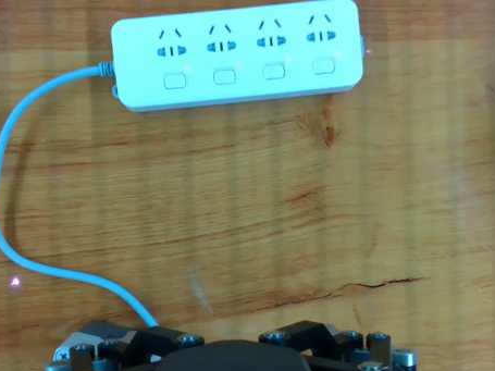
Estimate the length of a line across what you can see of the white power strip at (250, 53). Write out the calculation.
Physical size ≈ 20.8 cm
Edge pixels: (114, 67), (361, 43)
Size in the image = sqrt((361 - 114)^2 + (67 - 43)^2) = 248 px
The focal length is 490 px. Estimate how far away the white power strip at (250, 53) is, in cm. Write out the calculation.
Distance from the camera = focal length * physical size / size in the image = 490 * 20.8 / 248 = 41.1 cm
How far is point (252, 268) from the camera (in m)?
0.448
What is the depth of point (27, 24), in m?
0.439
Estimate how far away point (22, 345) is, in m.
0.444
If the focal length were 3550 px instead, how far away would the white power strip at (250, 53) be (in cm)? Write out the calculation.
Distance from the camera = focal length * physical size / size in the image = 3550 * 20.8 / 248 = 297.7 cm
